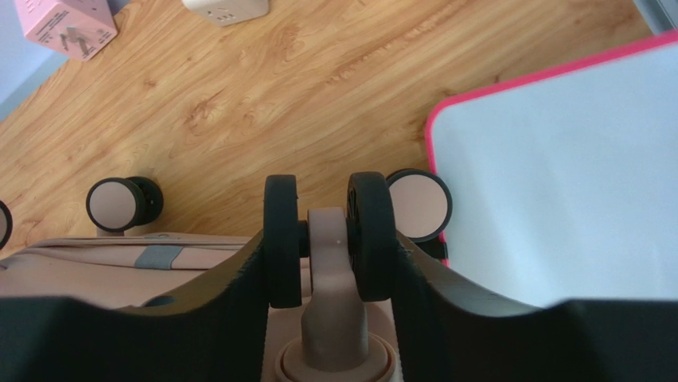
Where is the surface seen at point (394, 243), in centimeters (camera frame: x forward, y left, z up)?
(11.0, -1.9, -1.8)

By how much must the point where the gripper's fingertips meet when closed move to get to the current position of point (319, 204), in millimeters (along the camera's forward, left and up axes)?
(179, 14, 2)

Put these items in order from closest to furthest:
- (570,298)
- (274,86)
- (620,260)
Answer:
(570,298)
(620,260)
(274,86)

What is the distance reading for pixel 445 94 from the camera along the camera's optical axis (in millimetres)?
289

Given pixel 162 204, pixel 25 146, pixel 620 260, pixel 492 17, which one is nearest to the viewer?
pixel 620 260

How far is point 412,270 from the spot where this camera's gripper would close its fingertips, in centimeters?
6.1

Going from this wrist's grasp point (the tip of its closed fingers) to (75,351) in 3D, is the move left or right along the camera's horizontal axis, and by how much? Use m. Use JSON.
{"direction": "left", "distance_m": 0.023}

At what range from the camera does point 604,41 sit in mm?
254

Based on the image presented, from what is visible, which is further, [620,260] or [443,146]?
[443,146]

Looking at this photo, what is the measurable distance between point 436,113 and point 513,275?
0.413 ft

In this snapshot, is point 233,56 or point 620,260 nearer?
point 620,260

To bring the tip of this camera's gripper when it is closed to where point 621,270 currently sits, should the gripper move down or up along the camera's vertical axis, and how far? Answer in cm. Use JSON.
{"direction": "down", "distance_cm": 2.6}

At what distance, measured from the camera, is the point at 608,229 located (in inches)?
7.16

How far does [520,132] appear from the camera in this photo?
0.206 m

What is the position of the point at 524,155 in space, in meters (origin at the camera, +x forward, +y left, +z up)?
(0.208, -0.116, 0.020)

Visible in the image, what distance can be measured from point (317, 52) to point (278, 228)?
0.815ft

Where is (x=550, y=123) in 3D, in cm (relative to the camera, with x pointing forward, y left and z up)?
(19.3, -12.2, 3.7)

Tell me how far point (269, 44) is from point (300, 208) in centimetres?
16.1

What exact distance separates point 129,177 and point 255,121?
0.154 meters

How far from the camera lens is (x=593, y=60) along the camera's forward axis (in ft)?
0.565

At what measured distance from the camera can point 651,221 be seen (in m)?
0.167

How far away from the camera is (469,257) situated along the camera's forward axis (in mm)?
254

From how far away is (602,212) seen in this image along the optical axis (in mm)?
182

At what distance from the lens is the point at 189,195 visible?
14.52 inches

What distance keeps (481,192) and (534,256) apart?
52mm

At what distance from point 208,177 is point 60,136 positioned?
214mm

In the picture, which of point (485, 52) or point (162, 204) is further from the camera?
point (162, 204)
